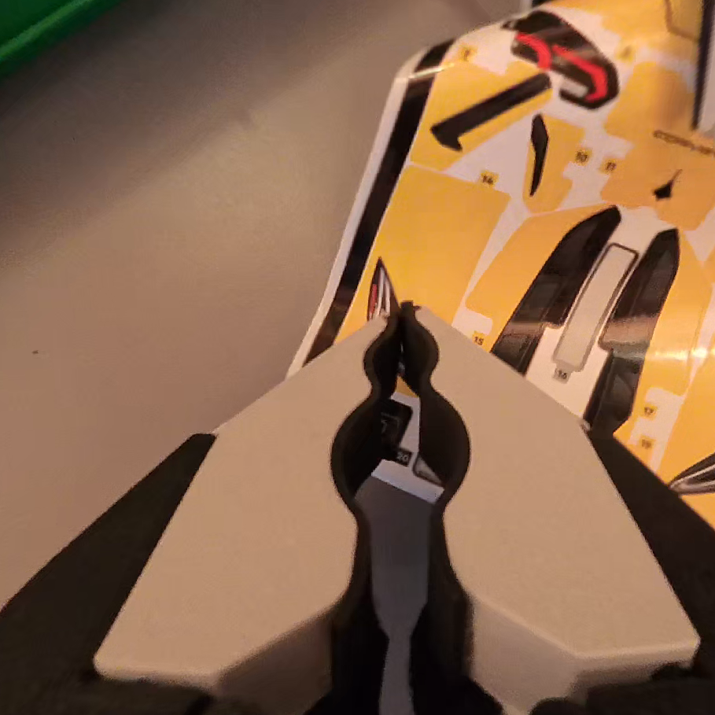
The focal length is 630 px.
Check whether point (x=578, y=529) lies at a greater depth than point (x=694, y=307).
no
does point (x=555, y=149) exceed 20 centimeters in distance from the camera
no
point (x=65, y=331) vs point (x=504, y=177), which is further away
point (x=65, y=331)
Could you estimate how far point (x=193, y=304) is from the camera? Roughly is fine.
16 centimeters
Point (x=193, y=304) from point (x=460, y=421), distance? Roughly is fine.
9 centimeters
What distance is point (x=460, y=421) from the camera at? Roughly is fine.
10 centimeters
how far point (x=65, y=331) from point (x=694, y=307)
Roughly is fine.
15 centimeters
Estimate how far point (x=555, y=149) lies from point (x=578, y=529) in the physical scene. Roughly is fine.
9 centimeters
